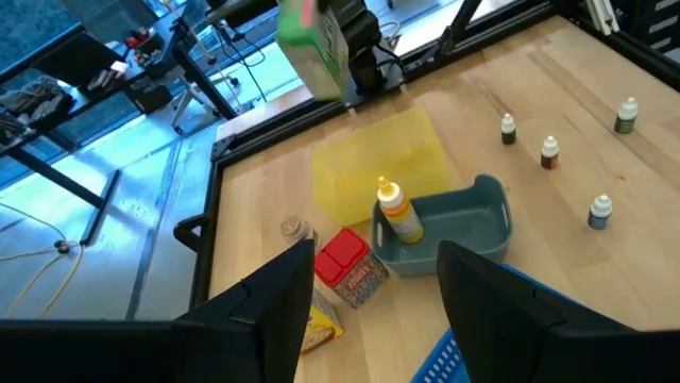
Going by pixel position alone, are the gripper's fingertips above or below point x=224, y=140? below
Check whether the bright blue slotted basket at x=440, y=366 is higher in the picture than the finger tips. no
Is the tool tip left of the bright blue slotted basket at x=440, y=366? yes
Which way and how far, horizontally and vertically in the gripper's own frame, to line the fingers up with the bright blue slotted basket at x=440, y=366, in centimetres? right 8.2 cm, down 20.9 cm
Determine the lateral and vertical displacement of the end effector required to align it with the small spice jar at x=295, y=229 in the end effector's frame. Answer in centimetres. left 7.7 cm, down 15.3 cm
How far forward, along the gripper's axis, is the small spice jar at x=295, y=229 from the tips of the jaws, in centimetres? 33.8 cm
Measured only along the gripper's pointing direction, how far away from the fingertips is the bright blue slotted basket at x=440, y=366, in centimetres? 15.4 cm
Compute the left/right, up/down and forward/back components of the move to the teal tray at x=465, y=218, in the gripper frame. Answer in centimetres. right 14.7 cm, down 12.4 cm, forward 31.0 cm
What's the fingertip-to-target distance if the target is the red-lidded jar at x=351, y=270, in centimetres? 28.4 cm
